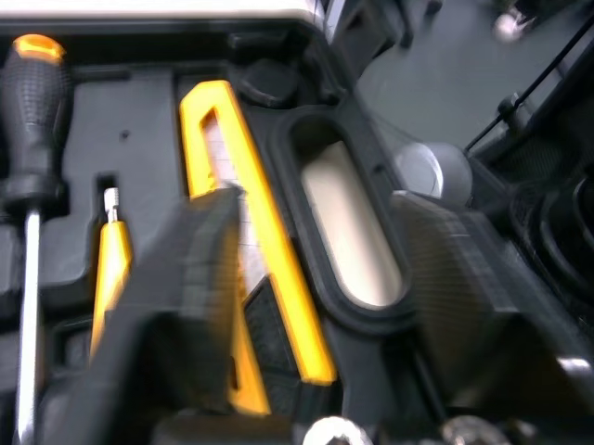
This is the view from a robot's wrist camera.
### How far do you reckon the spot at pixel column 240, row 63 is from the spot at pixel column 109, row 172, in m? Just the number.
0.092

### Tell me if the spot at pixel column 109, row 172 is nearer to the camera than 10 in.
yep

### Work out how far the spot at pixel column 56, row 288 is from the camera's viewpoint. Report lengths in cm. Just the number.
12.0

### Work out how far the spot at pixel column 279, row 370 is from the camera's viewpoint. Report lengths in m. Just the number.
0.124

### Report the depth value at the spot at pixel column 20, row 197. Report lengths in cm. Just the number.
13.3

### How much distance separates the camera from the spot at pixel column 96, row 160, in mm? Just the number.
151

